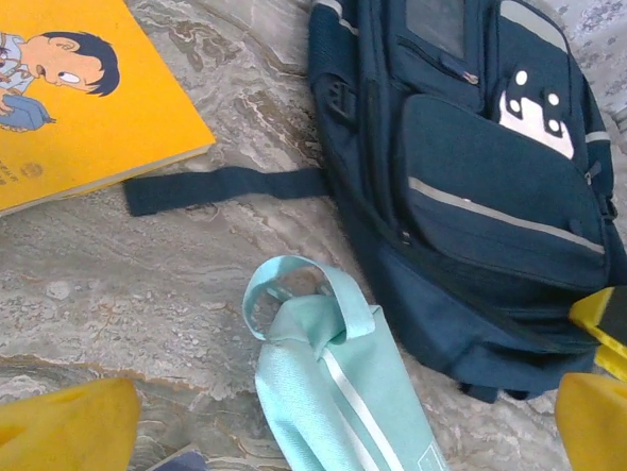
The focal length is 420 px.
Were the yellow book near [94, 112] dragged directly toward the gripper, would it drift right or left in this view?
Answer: Right
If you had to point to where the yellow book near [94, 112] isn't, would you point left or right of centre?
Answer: Right
